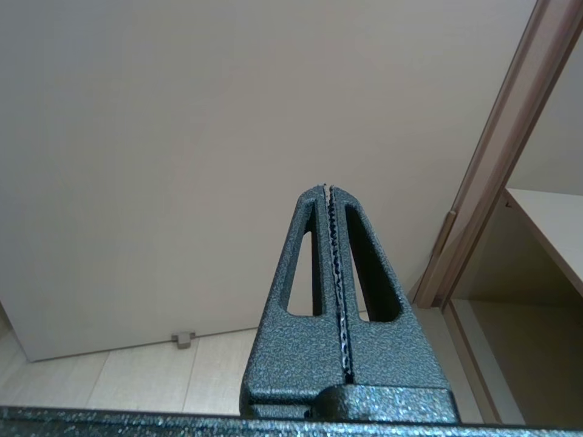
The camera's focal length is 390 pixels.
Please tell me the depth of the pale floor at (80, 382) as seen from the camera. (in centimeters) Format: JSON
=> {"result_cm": 77.3}
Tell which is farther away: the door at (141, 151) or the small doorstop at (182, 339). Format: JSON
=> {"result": "small doorstop"}
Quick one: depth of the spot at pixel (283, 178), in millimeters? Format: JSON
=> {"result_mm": 684}
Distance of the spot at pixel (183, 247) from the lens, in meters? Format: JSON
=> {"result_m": 0.721}
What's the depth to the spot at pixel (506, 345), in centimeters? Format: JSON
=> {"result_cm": 88.7}
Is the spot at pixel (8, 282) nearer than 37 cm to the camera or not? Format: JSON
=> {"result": false}
